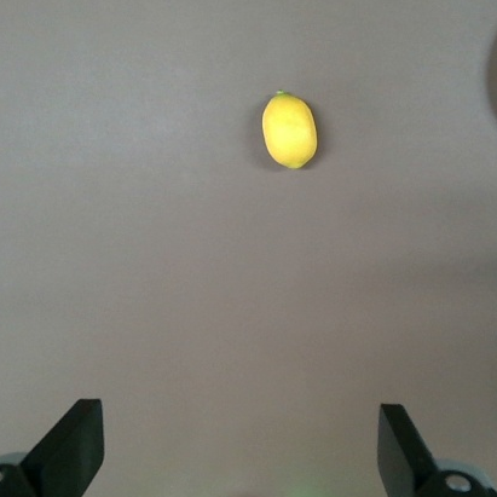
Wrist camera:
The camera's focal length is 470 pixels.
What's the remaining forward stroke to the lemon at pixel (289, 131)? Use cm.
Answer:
38.5 cm
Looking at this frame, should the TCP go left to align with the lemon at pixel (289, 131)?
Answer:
no
